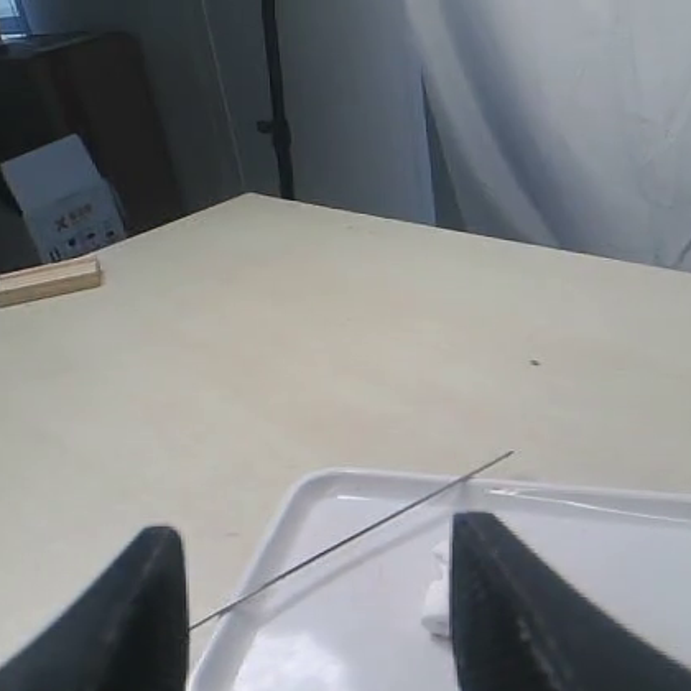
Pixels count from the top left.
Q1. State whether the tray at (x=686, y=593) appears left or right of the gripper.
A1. right

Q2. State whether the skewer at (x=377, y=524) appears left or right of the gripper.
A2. right

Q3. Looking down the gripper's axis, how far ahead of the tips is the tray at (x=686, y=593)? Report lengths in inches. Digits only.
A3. 8.9

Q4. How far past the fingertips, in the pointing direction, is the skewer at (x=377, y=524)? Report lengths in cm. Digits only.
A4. 30.9

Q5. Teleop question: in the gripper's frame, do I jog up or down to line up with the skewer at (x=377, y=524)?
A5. down

